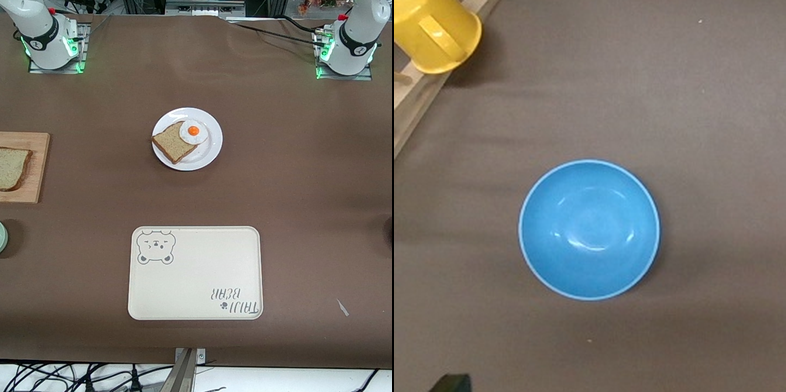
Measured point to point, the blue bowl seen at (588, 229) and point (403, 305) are 0.218 metres apart.
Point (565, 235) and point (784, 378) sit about 0.273 metres from each other.
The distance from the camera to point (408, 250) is 0.610 metres.
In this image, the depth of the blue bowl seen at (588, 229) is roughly 0.563 metres.
